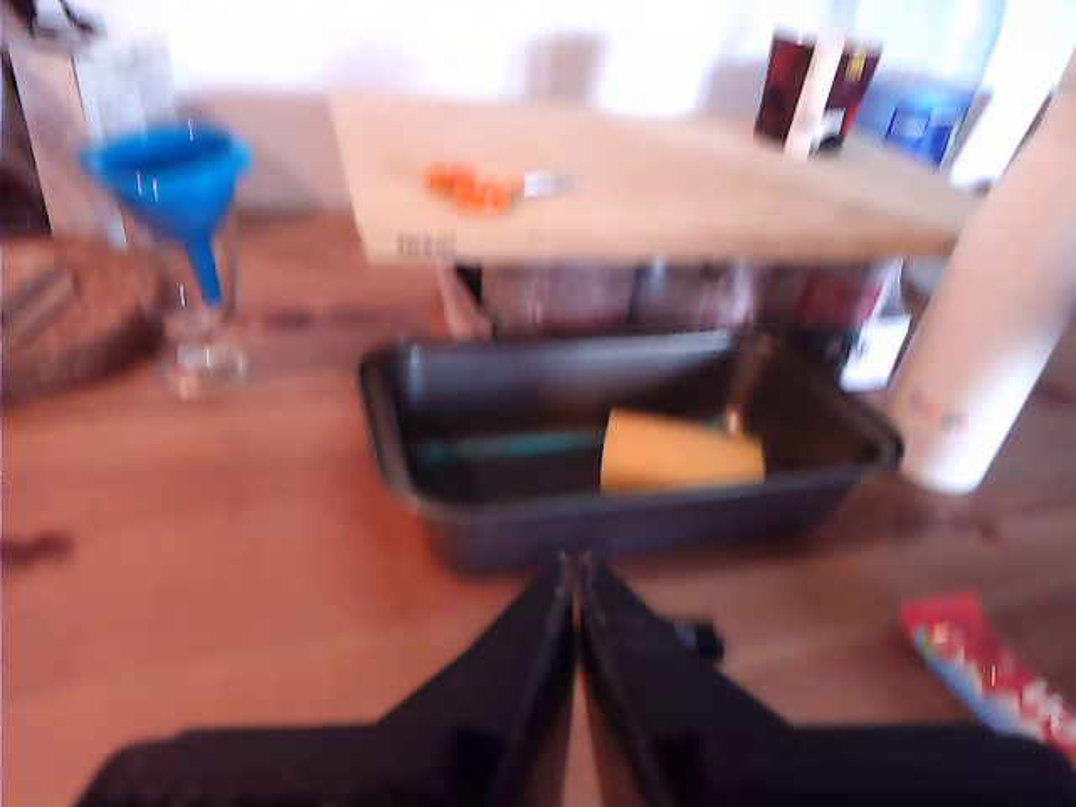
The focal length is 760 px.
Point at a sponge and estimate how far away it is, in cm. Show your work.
Location: (676, 456)
Endpoints: (604, 450), (762, 450)
Span in pixels = 762 - 604 = 158 px
True span: about 9.6 cm
Depth = focal length * true span / span in pixels = 760 * 9.6 / 158 = 46.2 cm
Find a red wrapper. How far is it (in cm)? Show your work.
Location: (984, 671)
Endpoints: (966, 705), (1019, 658)
Span in pixels = sqrt((1019 - 966)^2 + (705 - 658)^2) = 71 px
True span: about 3.2 cm
Depth = focal length * true span / span in pixels = 760 * 3.2 / 71 = 34.3 cm
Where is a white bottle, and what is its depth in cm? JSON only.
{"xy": [996, 303], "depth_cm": 41.7}
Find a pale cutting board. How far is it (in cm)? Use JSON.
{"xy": [706, 192], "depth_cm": 48.4}
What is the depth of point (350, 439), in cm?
45.2
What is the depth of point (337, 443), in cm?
44.8
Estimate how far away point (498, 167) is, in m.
0.472
